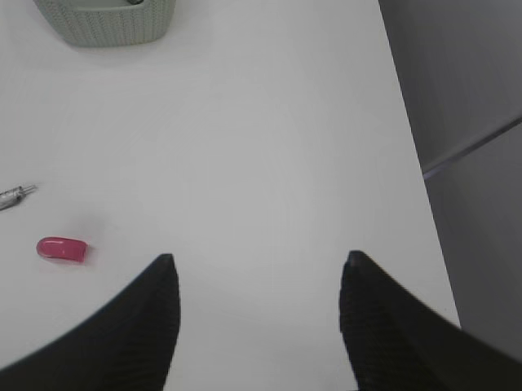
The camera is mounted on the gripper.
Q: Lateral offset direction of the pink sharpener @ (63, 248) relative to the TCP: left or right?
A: Left, judging by the image.
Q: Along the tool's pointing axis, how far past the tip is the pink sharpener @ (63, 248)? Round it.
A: Looks like 21 cm.
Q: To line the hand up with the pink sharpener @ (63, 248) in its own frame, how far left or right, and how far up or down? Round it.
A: It's 17 cm left and 13 cm down in the gripper's frame.
